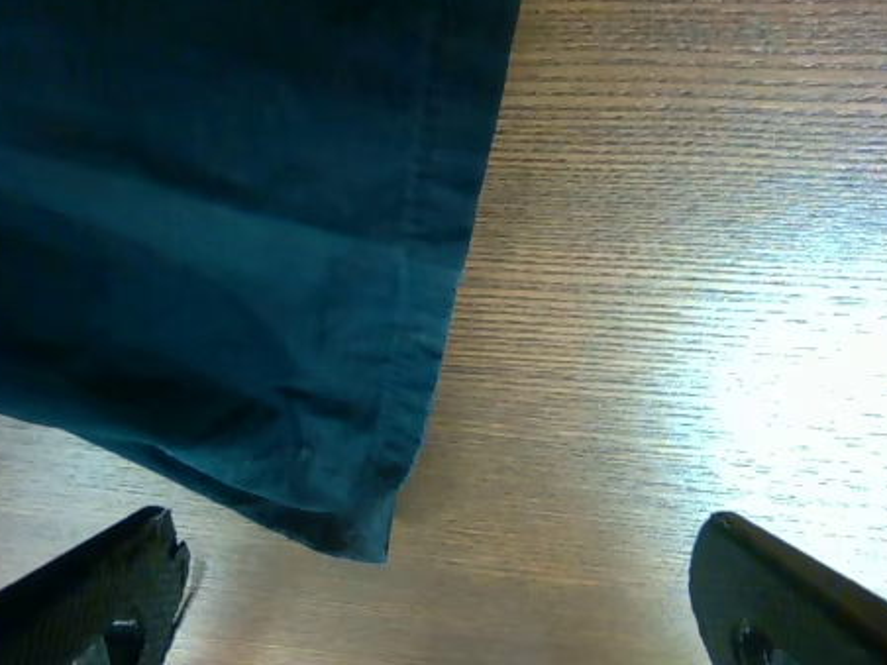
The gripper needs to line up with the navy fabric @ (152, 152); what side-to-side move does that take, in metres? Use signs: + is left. 0.071
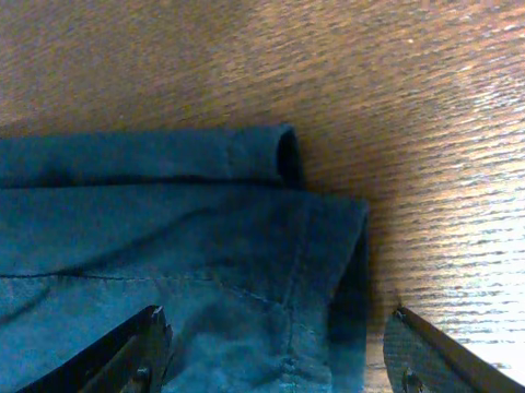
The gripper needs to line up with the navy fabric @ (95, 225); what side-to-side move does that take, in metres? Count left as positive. 0.060
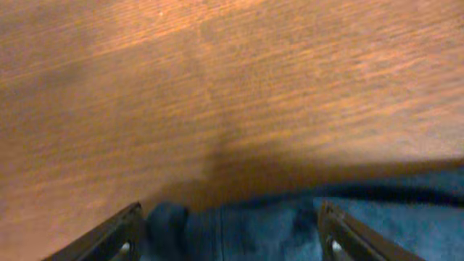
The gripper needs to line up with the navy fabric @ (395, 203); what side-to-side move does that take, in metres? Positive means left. -0.089
